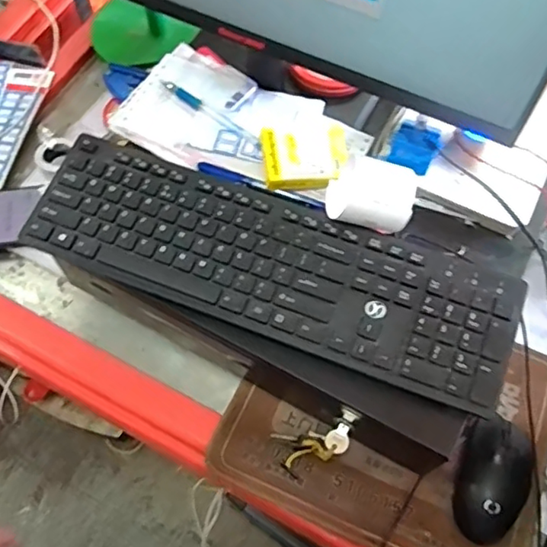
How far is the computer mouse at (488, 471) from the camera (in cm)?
53.5
